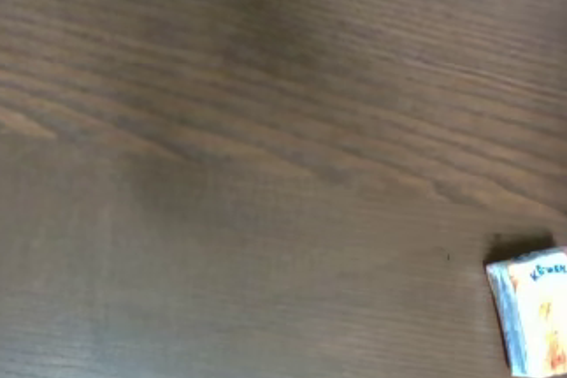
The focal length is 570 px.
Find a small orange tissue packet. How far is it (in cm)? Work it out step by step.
Pixel: (552, 340)
Opposite edges: (529, 253), (559, 375)
Size in pixels = √((559 − 529)² + (375 − 253)²) = 126 px
Actual size ≈ 7.7 cm
Depth = focal length × actual size ÷ size in pixels = 570 × 7.7 ÷ 126 = 34.8 cm
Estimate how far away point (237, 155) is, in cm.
35.6
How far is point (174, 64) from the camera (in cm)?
35.4
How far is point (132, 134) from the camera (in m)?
0.348
